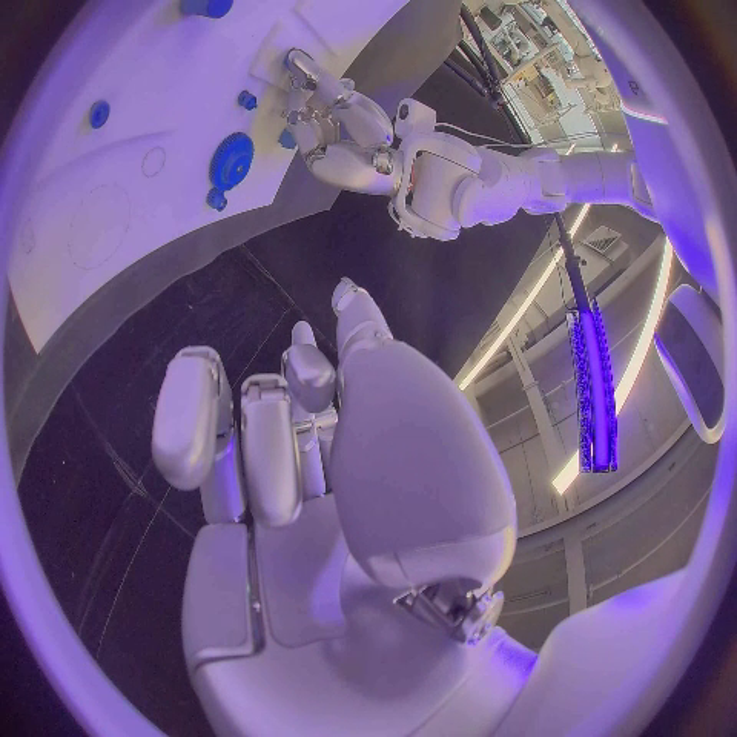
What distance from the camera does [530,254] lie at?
107.9cm

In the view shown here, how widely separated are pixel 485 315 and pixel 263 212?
1.349 metres

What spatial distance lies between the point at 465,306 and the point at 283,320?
106.1cm

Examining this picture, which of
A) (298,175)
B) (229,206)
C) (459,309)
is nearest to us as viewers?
(229,206)

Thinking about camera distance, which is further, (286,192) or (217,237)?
(286,192)

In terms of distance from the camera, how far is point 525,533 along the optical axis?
114.9 centimetres

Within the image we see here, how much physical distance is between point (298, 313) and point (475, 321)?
1088 millimetres

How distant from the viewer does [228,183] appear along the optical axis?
0.589 feet

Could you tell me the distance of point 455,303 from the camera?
1.172 metres

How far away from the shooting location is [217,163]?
149 mm

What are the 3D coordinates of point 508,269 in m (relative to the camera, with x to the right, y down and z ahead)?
(0.972, -0.520, 1.113)

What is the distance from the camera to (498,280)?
113.4 centimetres

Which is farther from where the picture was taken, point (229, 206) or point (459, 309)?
point (459, 309)

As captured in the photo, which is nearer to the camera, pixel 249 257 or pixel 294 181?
pixel 294 181

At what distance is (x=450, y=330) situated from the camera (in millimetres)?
1249

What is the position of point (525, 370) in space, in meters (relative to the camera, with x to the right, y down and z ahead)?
(2.086, 0.032, 2.159)

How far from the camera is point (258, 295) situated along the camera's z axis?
721 mm

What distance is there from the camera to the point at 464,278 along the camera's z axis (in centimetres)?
111.1

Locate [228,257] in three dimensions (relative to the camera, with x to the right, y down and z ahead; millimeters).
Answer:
(-487, -323, 626)

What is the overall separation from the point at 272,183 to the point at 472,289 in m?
1.205

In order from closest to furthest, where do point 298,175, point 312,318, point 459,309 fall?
point 298,175, point 312,318, point 459,309

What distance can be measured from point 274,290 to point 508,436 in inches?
115.67

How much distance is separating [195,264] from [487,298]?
144.0 centimetres
